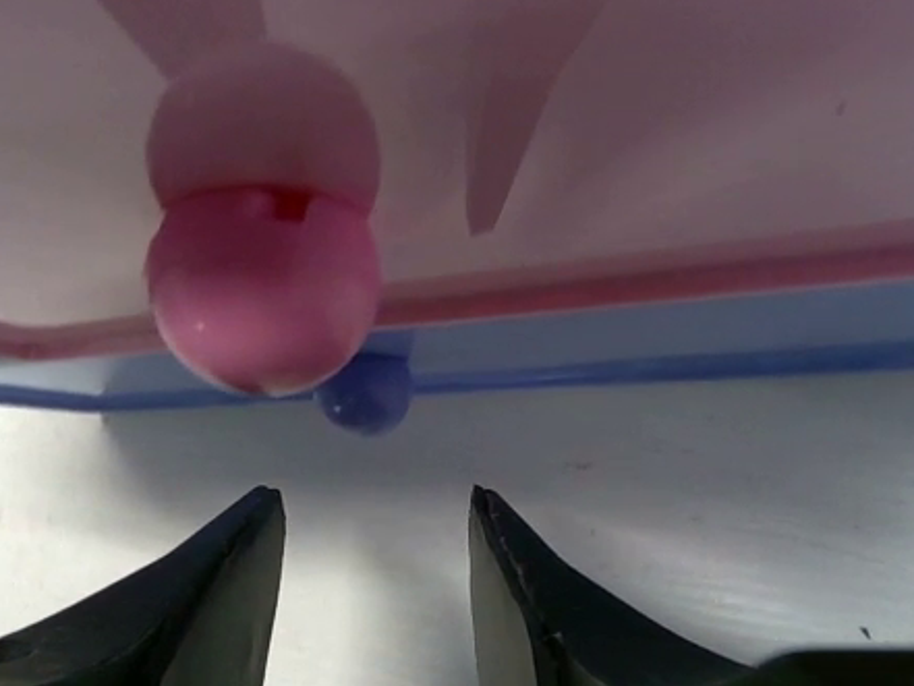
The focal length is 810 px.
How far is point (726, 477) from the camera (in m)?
0.159
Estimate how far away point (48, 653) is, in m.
0.076
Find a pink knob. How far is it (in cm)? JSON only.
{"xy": [264, 274], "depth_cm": 6.2}
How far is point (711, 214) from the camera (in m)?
0.083
